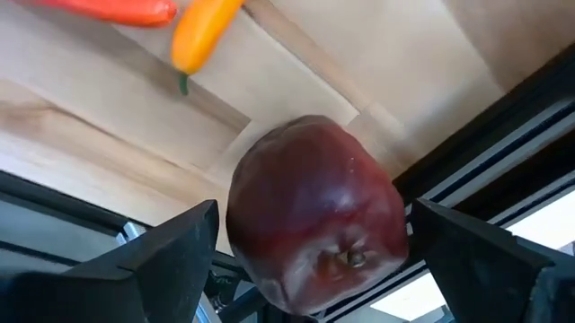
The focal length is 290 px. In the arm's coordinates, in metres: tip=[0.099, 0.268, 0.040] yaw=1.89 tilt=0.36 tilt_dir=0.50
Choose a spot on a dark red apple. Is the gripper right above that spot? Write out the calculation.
Dark red apple: pixel (314, 223)
Where the gripper would land: (321, 212)
Error right in the image: about -0.004 m
Error up in the image: about 0.012 m, ignoring height (the point only appears below the landing spot because of the viewpoint)
Image right, in the arm's axes = (cos(yaw), sin(yaw)) = (cos(1.89), sin(1.89)) = (-0.314, 0.949)
Image up, in the arm's axes = (-sin(yaw), cos(yaw)) = (-0.949, -0.314)
Move = error right * image right + error up * image up = -0.004 * (-0.314, 0.949) + 0.012 * (-0.949, -0.314) = (-0.010, -0.008) m
Target = tip + move = (0.099, 0.268) + (-0.010, -0.008) = (0.089, 0.260) m
Distance to move = sqrt((-0.010)^2 + (-0.008)^2) = 0.013 m
Lined up (within 0.02 m)? 0.013 < 0.02, so yes
